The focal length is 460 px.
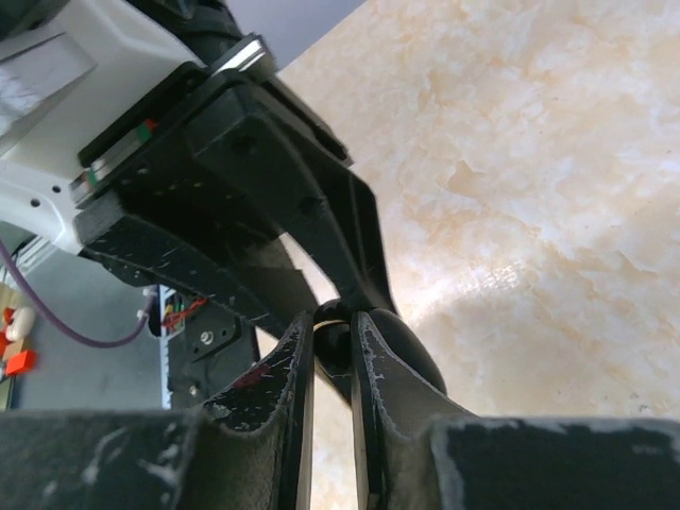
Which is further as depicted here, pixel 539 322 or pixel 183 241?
pixel 539 322

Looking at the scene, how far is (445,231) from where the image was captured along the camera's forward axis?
0.380 m

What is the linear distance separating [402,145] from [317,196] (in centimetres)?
31.8

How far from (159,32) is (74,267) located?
705mm

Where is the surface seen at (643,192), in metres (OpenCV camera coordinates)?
(0.206, -0.042, 0.305)

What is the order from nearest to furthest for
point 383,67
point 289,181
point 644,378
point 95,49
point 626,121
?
point 95,49 → point 289,181 → point 644,378 → point 626,121 → point 383,67

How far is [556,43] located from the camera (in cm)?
39.2

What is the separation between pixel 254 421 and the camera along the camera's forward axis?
0.222 ft

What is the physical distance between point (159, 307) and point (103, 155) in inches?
17.81

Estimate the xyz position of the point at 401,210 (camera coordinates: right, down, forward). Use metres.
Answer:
(0.055, -0.040, 0.414)

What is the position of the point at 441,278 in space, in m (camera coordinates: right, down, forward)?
(0.081, 0.019, 0.366)

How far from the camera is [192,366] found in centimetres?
47.9

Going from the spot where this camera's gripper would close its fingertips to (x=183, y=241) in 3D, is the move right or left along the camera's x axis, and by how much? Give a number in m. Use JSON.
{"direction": "left", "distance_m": 0.050}

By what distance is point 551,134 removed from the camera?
36.1cm

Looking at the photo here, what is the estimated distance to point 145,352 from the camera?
1.764ft

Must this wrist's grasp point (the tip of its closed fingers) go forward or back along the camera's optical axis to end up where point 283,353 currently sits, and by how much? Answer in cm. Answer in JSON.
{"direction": "back", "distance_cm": 4.4}

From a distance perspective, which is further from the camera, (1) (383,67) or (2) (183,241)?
(1) (383,67)

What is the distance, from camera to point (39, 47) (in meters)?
0.091

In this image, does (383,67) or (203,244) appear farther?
(383,67)

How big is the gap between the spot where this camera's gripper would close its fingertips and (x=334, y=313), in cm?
1.2

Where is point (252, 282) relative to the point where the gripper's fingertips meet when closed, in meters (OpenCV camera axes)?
(-0.032, -0.011, 0.024)

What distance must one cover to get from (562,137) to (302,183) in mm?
289

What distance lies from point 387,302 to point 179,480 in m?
0.161

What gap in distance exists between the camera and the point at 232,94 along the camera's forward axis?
12.3 centimetres

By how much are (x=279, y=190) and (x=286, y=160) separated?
0.037 ft

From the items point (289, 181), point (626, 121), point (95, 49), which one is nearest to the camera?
point (95, 49)

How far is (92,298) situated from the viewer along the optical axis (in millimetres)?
654
